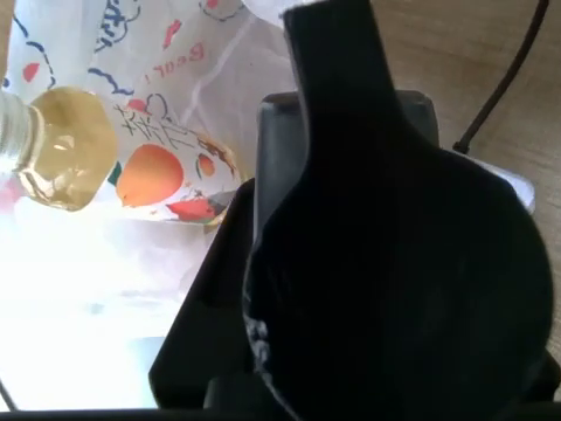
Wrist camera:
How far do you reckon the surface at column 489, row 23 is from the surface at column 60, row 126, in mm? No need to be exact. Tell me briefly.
Looks like 251 mm.
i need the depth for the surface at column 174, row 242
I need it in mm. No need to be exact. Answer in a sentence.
The surface at column 174, row 242 sits about 306 mm away.
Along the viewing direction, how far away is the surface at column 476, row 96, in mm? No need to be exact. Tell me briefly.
Somewhere near 228 mm.
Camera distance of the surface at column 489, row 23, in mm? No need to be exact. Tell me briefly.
Close to 230 mm.
